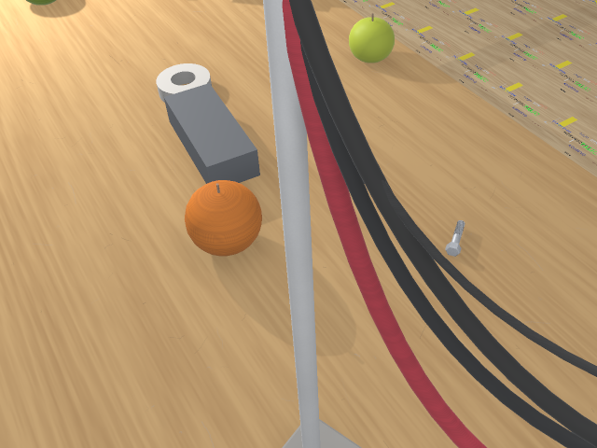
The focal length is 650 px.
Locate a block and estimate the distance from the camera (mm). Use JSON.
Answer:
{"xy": [212, 135], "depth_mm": 718}

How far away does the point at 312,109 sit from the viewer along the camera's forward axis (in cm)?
23.4

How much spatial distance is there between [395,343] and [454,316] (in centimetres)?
4.8

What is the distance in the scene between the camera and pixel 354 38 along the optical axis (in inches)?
33.12

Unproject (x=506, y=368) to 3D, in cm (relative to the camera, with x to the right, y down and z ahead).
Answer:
(8.3, 5.7, 25.7)

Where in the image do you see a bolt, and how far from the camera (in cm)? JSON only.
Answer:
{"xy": [455, 241], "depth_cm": 63.0}

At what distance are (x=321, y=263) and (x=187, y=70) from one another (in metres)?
0.361

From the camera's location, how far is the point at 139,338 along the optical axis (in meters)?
0.580

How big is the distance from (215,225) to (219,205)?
0.061ft

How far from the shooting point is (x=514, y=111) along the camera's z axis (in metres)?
1.846

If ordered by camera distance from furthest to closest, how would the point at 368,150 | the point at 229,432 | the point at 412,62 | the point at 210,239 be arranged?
1. the point at 412,62
2. the point at 210,239
3. the point at 229,432
4. the point at 368,150

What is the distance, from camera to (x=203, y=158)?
692mm

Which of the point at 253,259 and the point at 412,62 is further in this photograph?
the point at 412,62

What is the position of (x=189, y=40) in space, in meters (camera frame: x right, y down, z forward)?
(-0.157, -0.264, 0.934)

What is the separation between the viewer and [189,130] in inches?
28.62

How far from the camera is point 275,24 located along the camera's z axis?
0.710ft

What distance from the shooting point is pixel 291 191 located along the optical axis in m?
0.271

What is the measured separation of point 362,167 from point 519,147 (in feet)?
1.820

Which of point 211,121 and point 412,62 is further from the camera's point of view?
point 412,62
